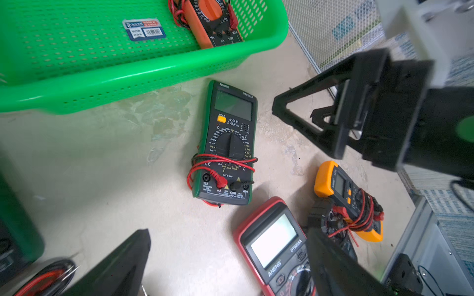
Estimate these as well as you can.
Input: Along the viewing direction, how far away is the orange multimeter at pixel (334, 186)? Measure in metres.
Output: 0.28 metres
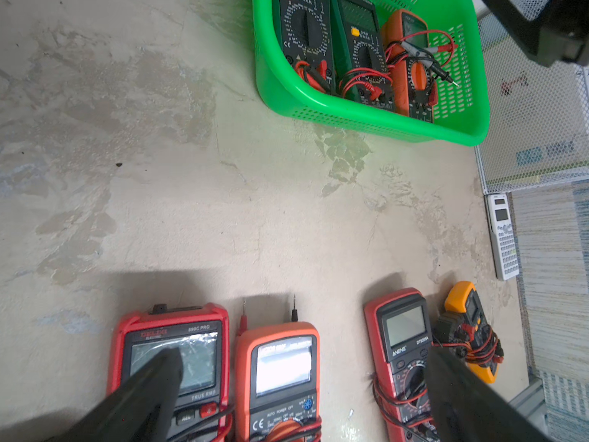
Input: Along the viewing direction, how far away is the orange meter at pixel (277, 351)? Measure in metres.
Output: 0.23 metres
